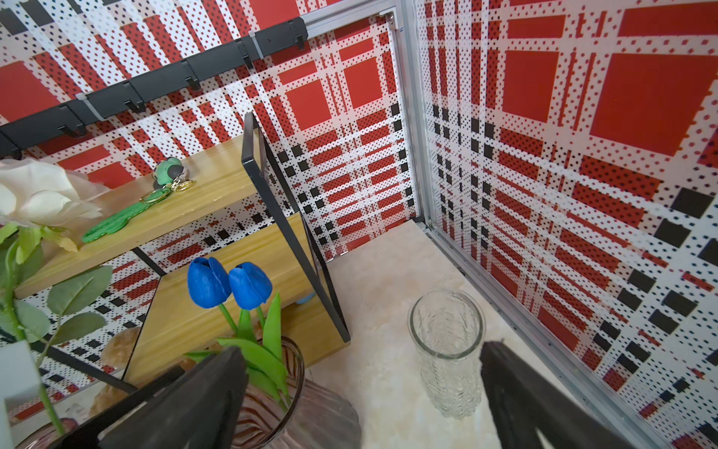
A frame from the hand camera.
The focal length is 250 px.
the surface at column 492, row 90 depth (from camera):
14 inches
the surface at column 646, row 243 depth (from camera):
10 inches
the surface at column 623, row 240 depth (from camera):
11 inches
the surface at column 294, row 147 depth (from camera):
20 inches
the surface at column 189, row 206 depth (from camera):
11 inches
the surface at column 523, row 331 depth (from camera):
17 inches
